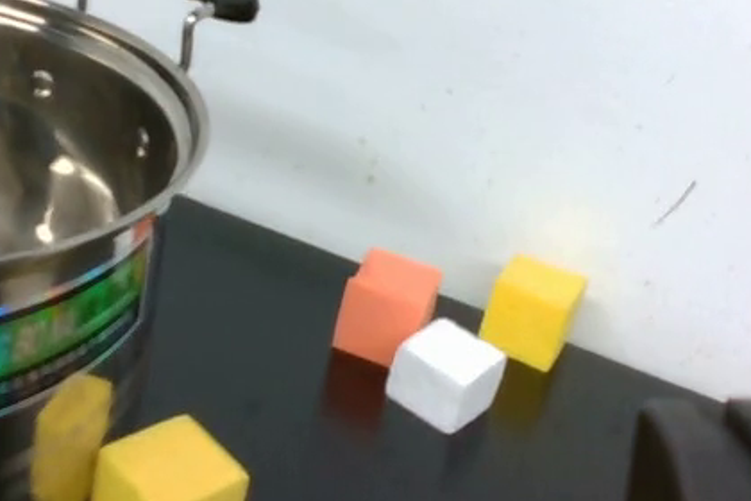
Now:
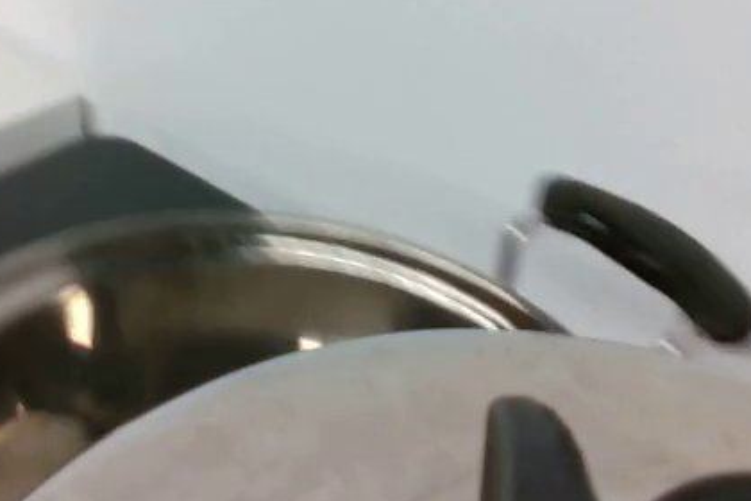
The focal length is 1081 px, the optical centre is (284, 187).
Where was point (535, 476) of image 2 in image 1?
on the gripper
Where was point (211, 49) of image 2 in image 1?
out of view
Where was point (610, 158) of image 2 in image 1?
out of view
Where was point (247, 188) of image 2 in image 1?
out of view
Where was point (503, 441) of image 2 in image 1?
on the gripper
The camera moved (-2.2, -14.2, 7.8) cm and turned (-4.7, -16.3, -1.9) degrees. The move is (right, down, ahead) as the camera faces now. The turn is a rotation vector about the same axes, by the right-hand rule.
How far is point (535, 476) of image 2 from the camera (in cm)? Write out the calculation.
In image 1: it moves with the camera, so can't triangulate
Depth ≈ 9.6 cm
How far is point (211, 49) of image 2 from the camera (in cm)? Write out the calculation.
In image 1: out of view, so can't triangulate
Depth ≈ 59.5 cm
